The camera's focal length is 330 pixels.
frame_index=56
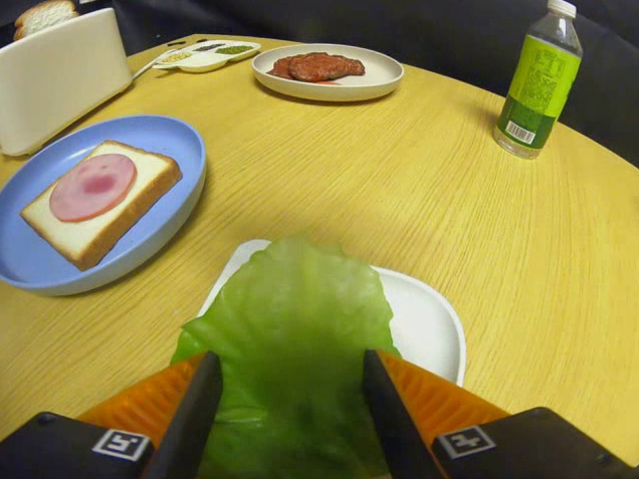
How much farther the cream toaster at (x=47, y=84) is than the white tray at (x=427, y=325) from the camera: 6.4 cm.
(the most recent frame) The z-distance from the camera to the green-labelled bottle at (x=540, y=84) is 23.1 cm.
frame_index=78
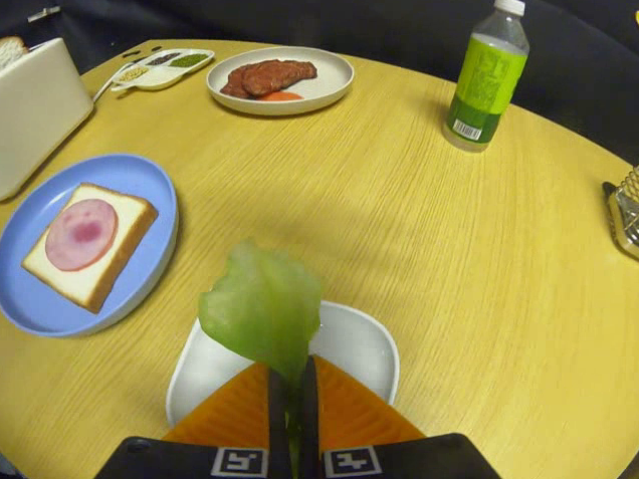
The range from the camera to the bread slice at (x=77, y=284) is 20.6 cm.
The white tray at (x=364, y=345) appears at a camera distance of 21.0 cm.
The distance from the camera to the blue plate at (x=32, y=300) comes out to 20.3 cm.
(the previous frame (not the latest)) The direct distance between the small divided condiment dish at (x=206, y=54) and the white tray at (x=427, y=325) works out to 54.2 cm.
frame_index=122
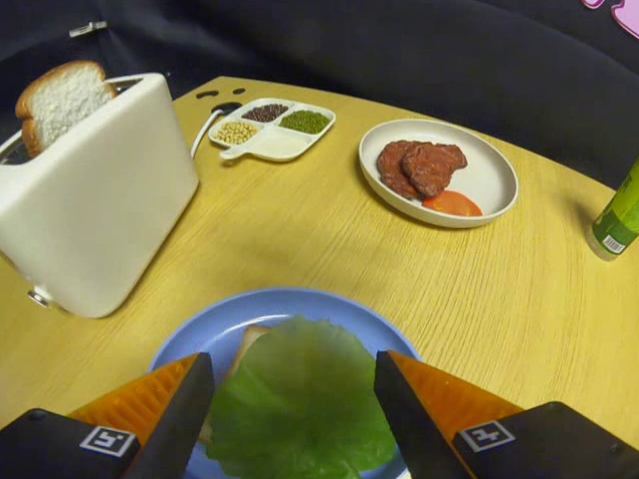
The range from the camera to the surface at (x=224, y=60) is 62.1 cm.
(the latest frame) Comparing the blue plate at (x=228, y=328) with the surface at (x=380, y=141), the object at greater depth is the surface at (x=380, y=141).
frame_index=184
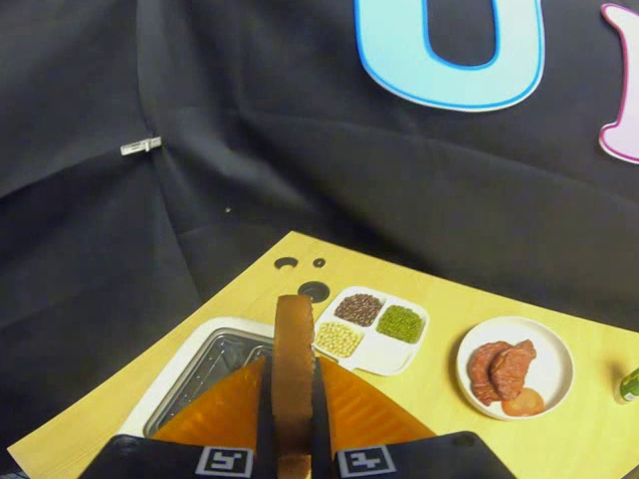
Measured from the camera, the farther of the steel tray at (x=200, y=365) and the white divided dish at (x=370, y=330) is the white divided dish.
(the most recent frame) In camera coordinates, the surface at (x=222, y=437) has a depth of 7.9 cm.
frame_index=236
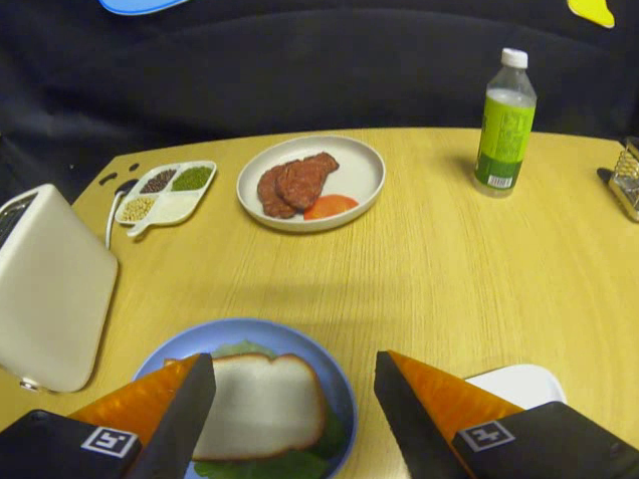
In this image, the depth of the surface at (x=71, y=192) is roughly 75.0 cm.
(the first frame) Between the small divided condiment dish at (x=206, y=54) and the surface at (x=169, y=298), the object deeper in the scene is the small divided condiment dish at (x=206, y=54).
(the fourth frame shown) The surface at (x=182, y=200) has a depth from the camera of 79.3 cm.
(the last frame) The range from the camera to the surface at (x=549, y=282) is 29.3 cm.
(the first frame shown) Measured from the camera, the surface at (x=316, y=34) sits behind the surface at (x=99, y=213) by 35.7 cm.
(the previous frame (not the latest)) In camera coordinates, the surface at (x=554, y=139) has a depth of 37.2 cm.
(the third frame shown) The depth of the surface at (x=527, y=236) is 32.7 cm.
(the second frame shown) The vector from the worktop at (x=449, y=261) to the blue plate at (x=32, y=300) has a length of 36.7 cm.
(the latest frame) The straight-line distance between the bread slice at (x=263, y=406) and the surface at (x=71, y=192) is 90.8 cm.
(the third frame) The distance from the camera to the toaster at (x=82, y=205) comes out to 18.4 cm.
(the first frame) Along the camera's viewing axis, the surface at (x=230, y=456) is 11.2 cm out.
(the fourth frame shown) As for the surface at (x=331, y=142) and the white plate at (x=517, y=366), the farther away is the surface at (x=331, y=142).
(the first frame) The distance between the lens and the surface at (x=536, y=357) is 16.3 cm.
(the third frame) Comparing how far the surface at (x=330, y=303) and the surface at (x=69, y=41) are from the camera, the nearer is the surface at (x=330, y=303).
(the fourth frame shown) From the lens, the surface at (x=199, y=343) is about 27.3 cm away.
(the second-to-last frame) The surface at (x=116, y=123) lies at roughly 59.8 cm from the camera.
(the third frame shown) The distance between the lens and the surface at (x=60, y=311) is 24.2 cm.
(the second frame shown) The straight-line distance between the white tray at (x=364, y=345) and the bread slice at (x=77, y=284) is 22.2 cm.
